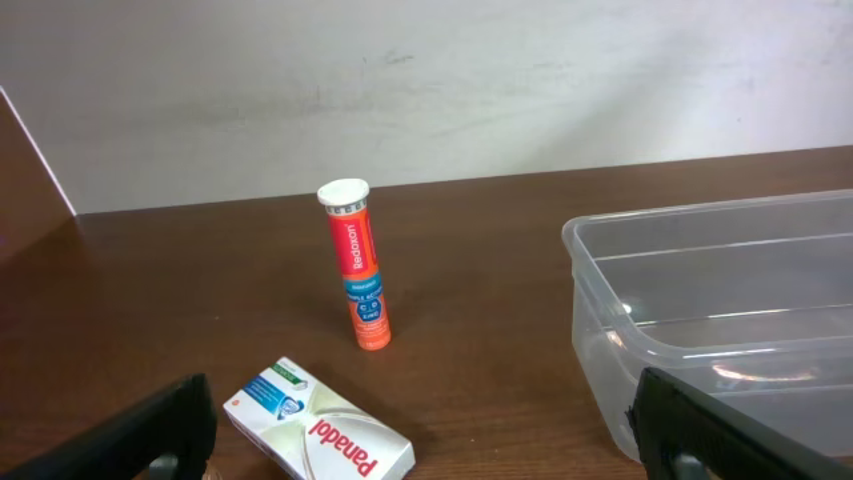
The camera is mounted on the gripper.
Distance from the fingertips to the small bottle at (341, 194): 20 centimeters.
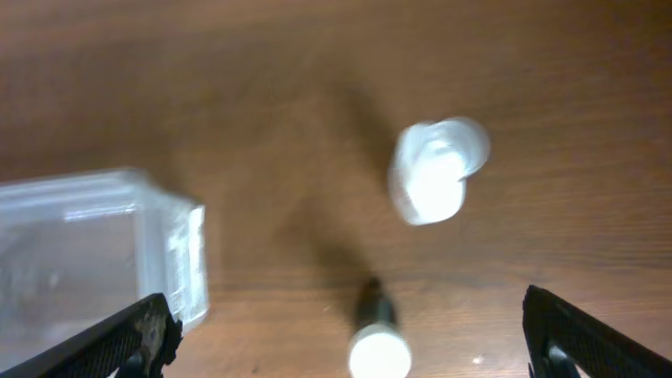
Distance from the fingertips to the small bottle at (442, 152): 11 centimeters.
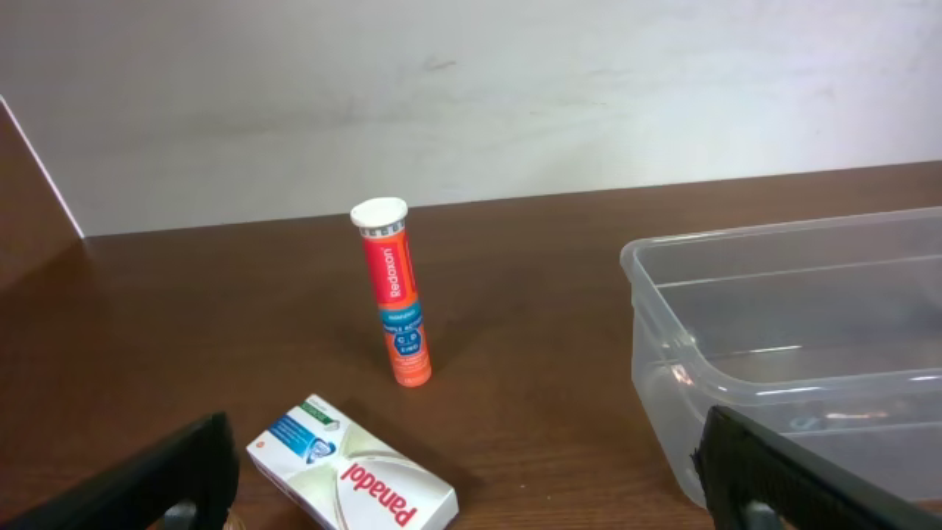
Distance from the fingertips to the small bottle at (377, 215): 20 centimeters.
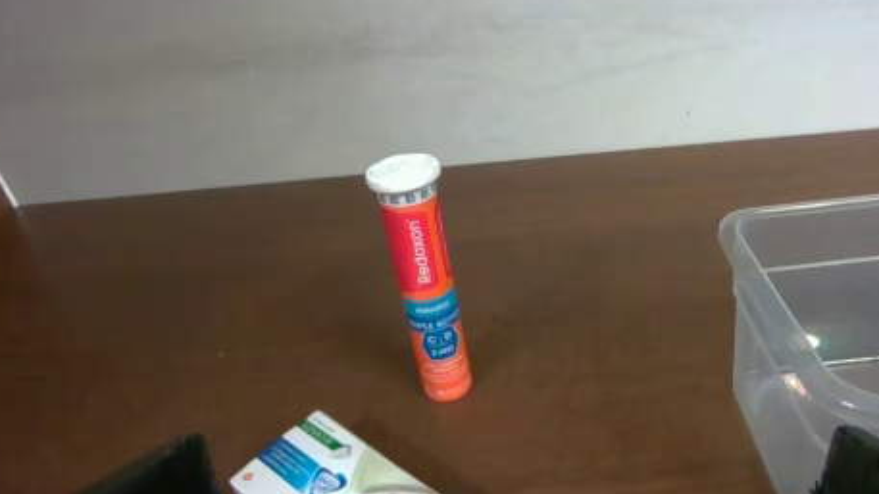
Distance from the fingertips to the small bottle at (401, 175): 20 centimeters.
